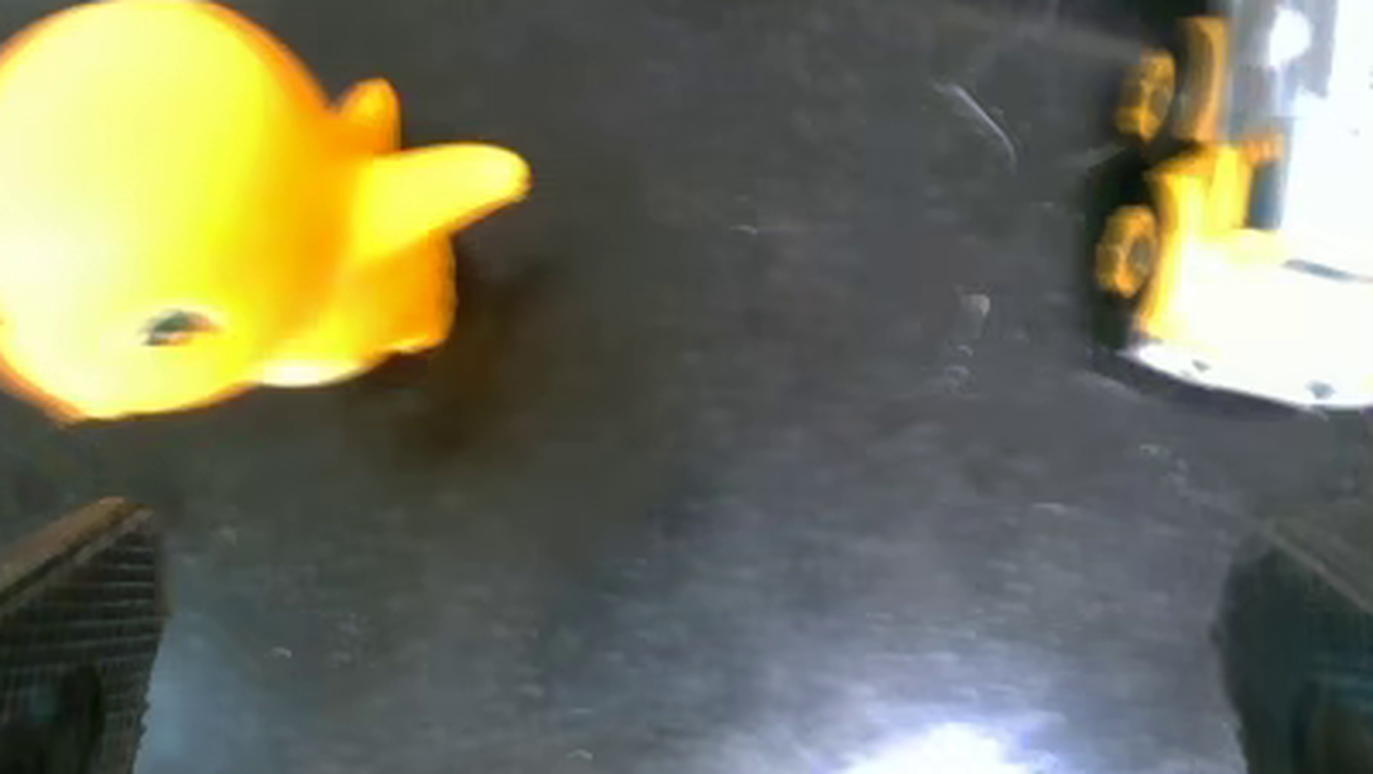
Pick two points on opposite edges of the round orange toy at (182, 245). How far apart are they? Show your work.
Actual size ≈ 7.0 cm
Endpoints: (87, 419), (290, 50)
Size in the image = √((290 − 87)² + (419 − 50)²) = 421 px
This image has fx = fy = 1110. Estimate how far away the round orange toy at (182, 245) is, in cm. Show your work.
Depth = focal length × actual size / size in the image = 1110 × 7.0 / 421 = 18.5 cm
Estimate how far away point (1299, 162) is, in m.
0.231
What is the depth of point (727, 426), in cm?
28.6
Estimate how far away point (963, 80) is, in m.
0.310
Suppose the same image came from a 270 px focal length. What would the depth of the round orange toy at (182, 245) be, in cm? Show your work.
Depth = focal length × actual size / size in the image = 270 × 7.0 / 421 = 4.5 cm
